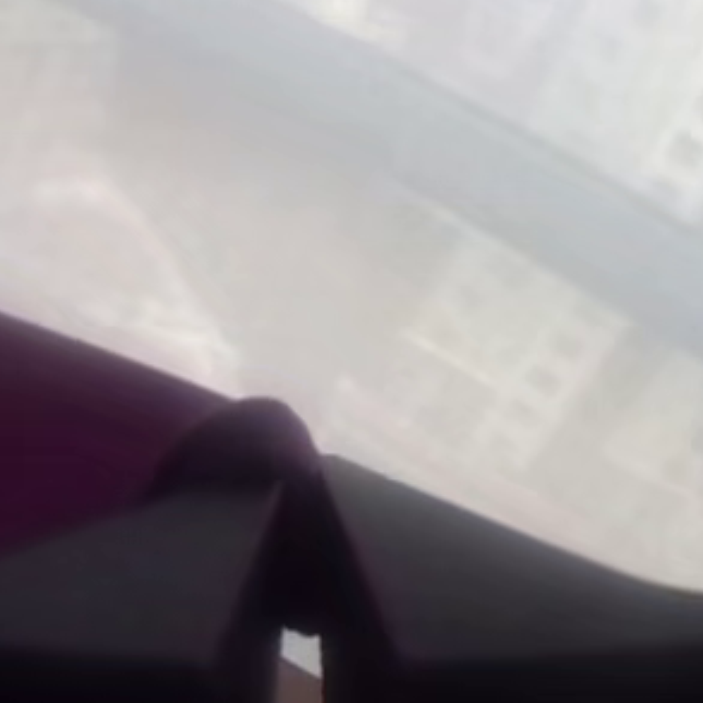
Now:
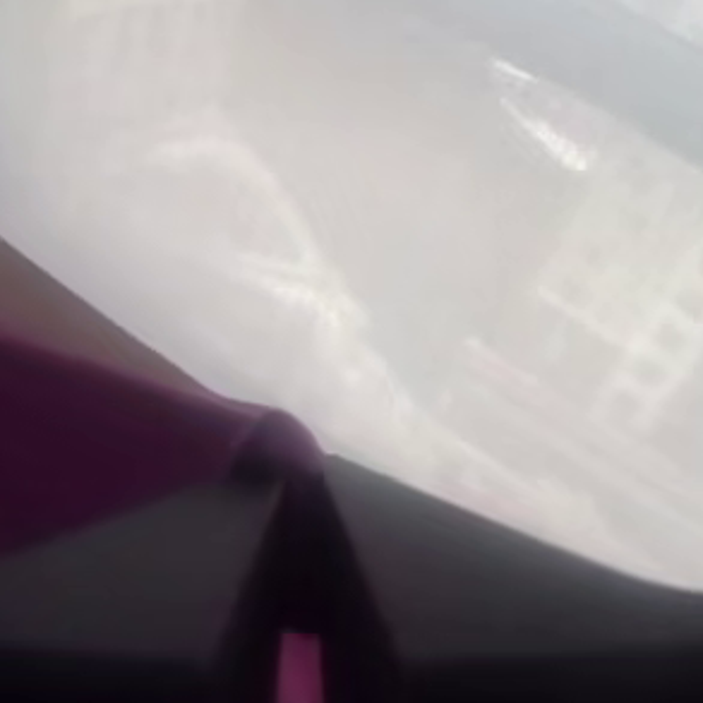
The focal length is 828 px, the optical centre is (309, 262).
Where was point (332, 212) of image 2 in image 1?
[210, 257]
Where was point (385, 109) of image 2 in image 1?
[259, 157]
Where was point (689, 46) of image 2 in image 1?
[557, 96]
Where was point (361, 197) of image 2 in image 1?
[237, 243]
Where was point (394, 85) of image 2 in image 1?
[268, 134]
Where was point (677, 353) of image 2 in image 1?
[549, 396]
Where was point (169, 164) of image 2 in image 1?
[57, 208]
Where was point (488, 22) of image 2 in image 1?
[358, 73]
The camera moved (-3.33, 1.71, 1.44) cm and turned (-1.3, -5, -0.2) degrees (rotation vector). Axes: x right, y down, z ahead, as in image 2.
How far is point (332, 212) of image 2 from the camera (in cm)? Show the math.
Same point in image 1: (210, 257)
Lens distortion: small
Without the rotation = (210, 257) rotated by (1.3, 5, 0.2) degrees = (283, 238)
Shift in x = 283 - 332 = -49 px
Pixels from centre = 283 - 309 = -26 px
Depth = (focal length * move right - pixels from centre * move ahead) / shift = (828 * (-3.33) - (-26) * 1.44) / (-49) = (-2757.24 - (-37.44)) / (-49) = -2719.8 / (-49) = 55.5 cm
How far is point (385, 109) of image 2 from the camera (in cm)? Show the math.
Same point in image 1: (259, 157)
Lens distortion: small
Without the rotation = (259, 157) rotated by (1.3, 5, 0.2) degrees = (332, 138)
Shift in x = 332 - 385 = -53 px
Pixels from centre = 332 - 309 = 23 px
Depth = (focal length * move right - pixels from centre * move ahead) / shift = (828 * (-3.33) - 23 * 1.44) / (-53) = (-2757.24 - 33.12) / (-53) = -2790.36 / (-53) = 52.6 cm
